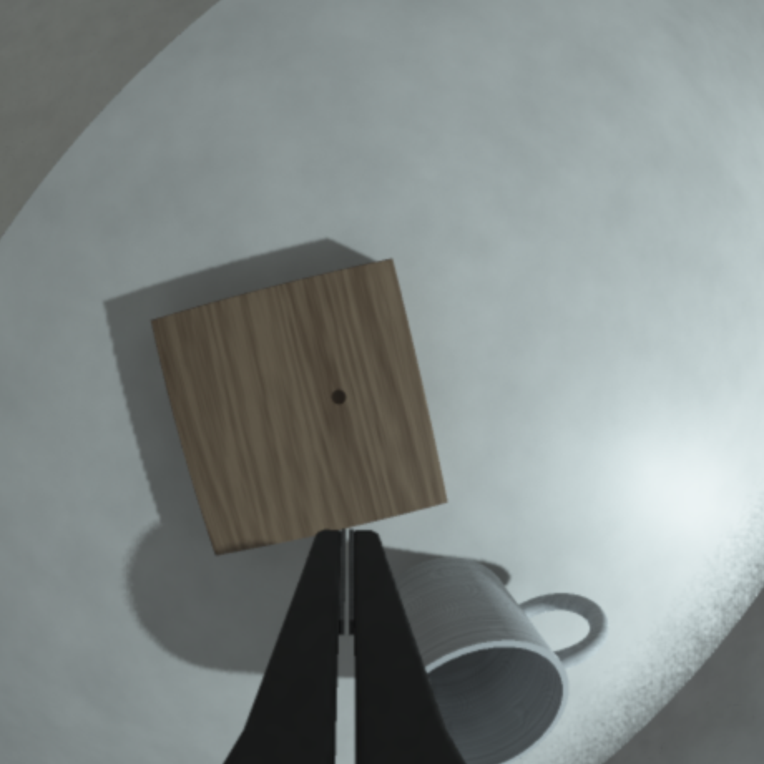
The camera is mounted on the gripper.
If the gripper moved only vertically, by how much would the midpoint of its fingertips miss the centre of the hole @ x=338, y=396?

About 2.6 centimetres.

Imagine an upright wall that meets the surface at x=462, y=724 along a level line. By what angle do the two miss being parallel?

About 0°.

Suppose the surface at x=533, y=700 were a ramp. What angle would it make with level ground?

About 90°.

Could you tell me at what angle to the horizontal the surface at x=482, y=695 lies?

About 90°.

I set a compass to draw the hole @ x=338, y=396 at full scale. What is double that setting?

About 0.7 centimetres.

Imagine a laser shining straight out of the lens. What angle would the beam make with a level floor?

About 83°.

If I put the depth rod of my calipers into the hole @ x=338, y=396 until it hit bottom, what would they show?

About 0.5 centimetres.

